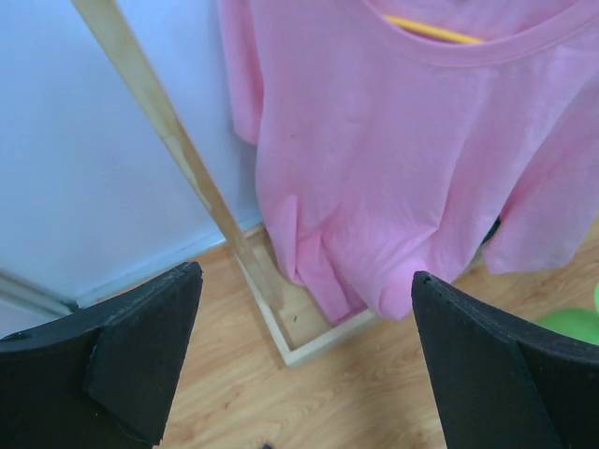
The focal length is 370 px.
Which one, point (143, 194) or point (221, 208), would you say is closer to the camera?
point (221, 208)

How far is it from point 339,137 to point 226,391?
41.6 cm

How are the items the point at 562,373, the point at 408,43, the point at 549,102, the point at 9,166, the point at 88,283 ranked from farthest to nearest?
the point at 88,283 → the point at 9,166 → the point at 408,43 → the point at 549,102 → the point at 562,373

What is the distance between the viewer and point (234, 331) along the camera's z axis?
60.9cm

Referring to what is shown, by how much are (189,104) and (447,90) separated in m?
0.317

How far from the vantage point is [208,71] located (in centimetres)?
44.9

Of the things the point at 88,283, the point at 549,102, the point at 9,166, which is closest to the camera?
the point at 549,102

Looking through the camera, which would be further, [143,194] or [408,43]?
[143,194]

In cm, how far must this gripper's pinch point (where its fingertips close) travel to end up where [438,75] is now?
25.6

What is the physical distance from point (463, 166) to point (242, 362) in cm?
43.5

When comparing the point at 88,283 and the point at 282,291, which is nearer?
the point at 282,291

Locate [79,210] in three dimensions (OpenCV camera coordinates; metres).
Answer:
(-0.332, -0.026, 0.531)

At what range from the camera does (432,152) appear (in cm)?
38.4

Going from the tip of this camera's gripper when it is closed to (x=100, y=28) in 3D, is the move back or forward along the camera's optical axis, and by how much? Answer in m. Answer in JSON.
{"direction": "forward", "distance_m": 0.034}

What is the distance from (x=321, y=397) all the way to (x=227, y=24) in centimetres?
50.5

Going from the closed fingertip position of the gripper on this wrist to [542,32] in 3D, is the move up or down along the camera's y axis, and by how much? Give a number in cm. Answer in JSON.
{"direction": "up", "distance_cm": 15.8}

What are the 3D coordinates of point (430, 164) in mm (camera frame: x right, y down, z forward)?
(136, -69, 396)

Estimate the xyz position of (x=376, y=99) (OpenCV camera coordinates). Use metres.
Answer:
(0.074, -0.133, 0.379)

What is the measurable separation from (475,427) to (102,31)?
9.06 inches

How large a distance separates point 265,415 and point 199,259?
0.296 m

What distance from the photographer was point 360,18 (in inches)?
12.28

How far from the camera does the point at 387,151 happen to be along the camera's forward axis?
42.6 cm

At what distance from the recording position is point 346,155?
1.494 ft

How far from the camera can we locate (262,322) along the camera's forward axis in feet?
2.004

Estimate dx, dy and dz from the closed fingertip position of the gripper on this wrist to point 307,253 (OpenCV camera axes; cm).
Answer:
(0.4, 2.5, 48.5)

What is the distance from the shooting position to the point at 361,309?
1.914 ft

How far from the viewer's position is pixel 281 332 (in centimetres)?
55.8
